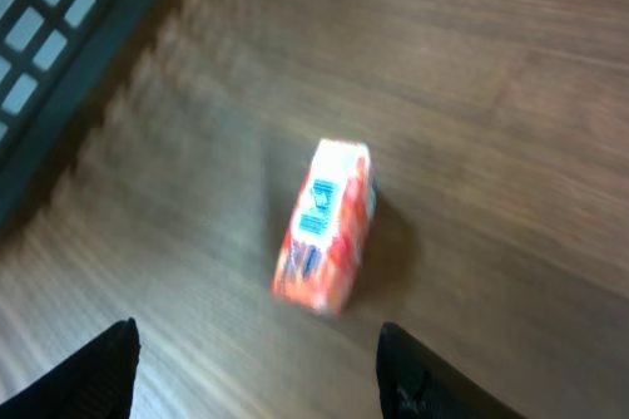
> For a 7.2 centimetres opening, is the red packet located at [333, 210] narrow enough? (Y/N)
Y
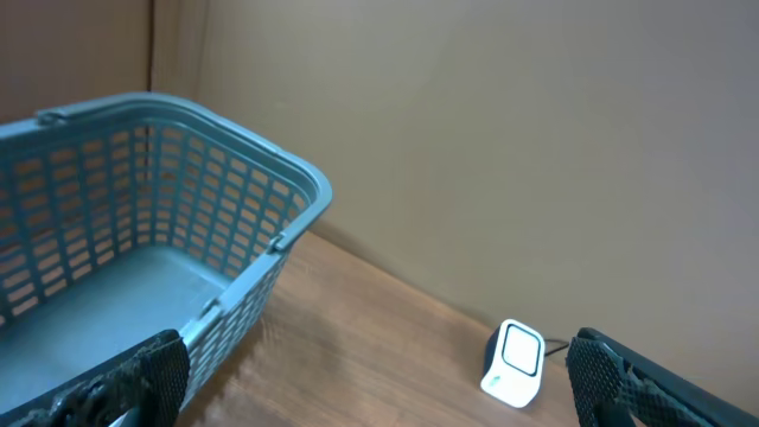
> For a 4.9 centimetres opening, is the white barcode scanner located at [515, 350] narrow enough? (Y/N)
N
